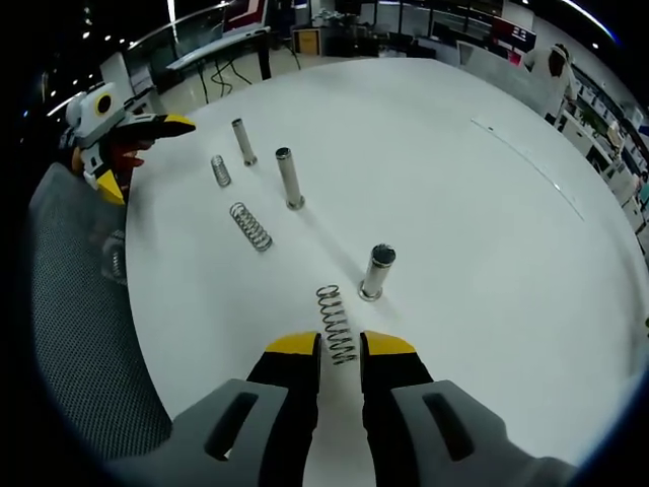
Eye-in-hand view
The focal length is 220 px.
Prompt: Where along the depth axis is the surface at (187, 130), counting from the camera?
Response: ~20.2 cm

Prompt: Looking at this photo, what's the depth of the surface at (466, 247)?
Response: ~16.1 cm

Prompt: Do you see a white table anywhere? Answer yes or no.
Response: Yes

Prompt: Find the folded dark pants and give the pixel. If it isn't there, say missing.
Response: missing

